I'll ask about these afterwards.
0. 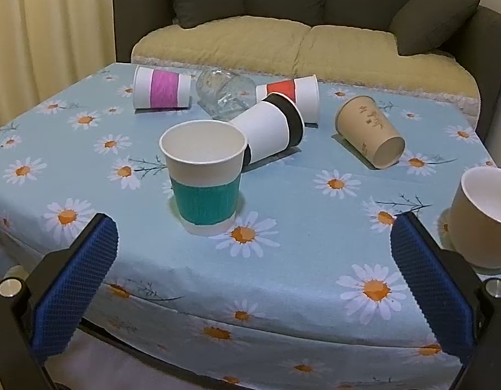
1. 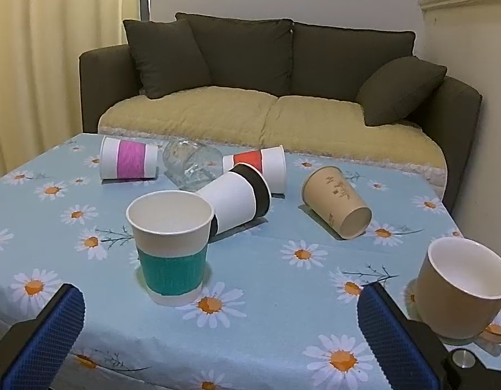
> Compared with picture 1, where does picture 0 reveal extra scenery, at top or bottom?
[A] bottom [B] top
[A]
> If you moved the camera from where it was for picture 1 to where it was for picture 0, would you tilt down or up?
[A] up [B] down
[B]
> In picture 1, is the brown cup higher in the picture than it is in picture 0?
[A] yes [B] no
[B]
